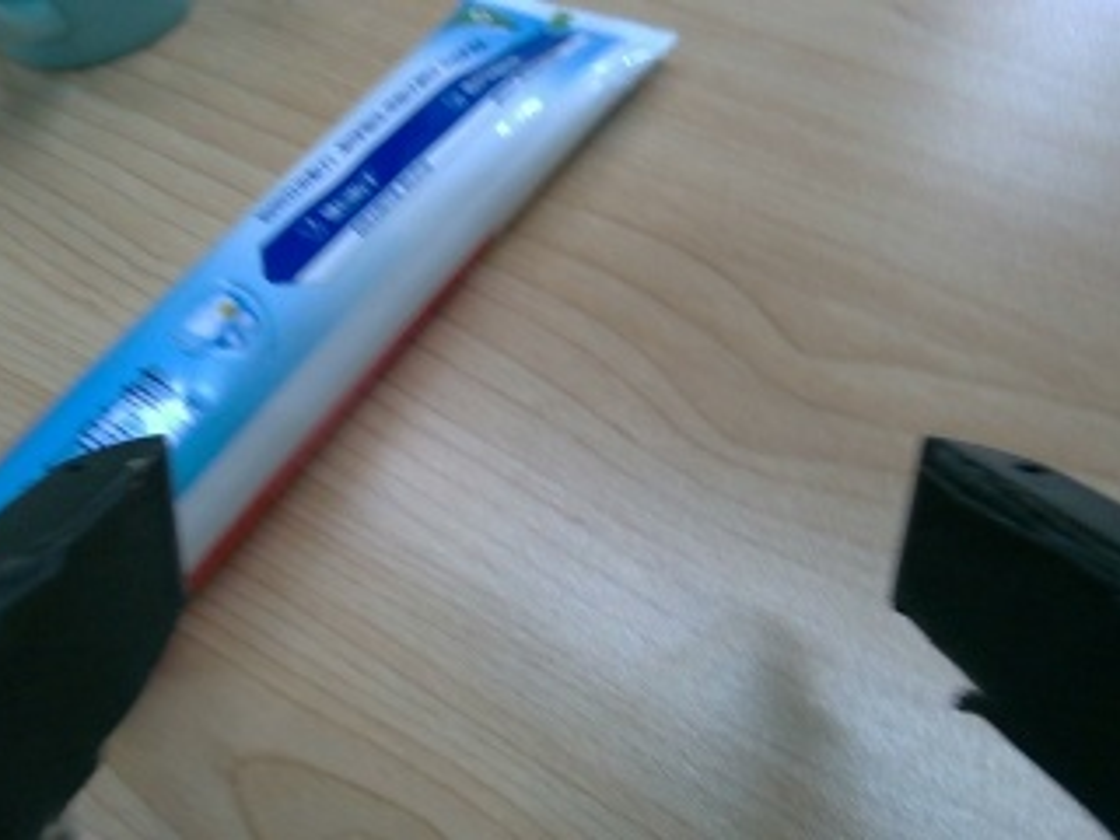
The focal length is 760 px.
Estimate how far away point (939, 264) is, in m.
0.16
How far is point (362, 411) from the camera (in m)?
0.16
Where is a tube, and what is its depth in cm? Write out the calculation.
Pixel: (372, 229)
Edges: (232, 231), (377, 378)
Apparent size = √((377 - 232)² + (378 - 231)²) = 206 px
Physical size ≈ 3.9 cm
Depth = focal length × physical size / apparent size = 760 × 3.9 / 206 = 14.4 cm
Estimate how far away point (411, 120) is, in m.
0.16
